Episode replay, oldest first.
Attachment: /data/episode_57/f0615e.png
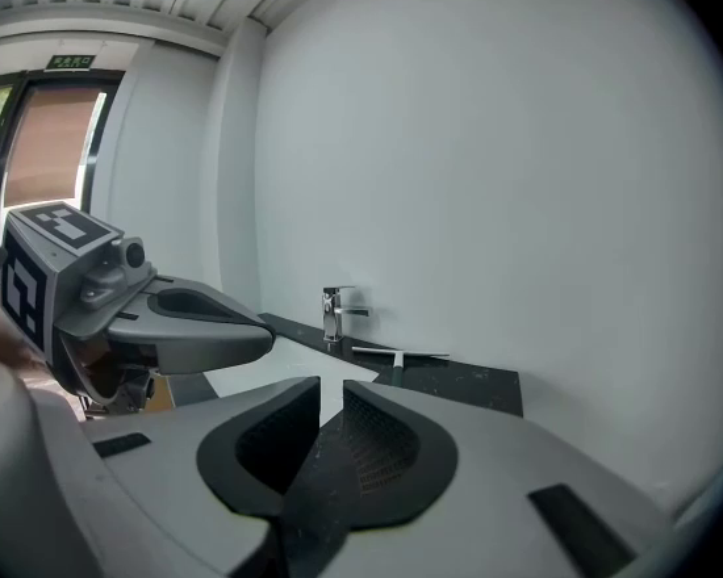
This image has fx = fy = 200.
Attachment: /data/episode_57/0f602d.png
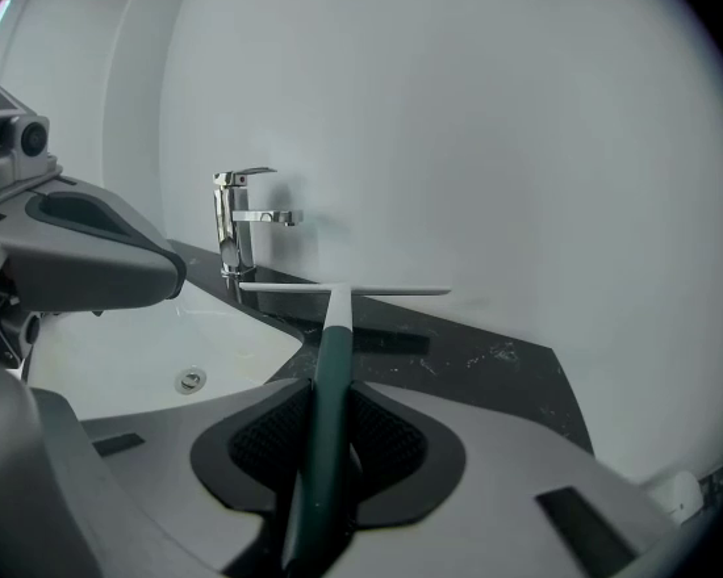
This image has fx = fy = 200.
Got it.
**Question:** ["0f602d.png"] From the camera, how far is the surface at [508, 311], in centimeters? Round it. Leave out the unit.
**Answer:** 23

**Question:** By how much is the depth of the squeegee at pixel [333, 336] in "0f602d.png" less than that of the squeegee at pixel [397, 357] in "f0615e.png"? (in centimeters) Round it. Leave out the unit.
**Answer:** 34

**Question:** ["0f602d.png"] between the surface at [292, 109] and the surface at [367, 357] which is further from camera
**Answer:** surface at [292, 109]

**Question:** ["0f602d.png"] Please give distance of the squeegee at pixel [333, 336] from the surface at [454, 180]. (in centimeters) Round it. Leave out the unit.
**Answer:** 22

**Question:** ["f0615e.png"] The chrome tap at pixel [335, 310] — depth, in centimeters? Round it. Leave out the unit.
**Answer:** 57

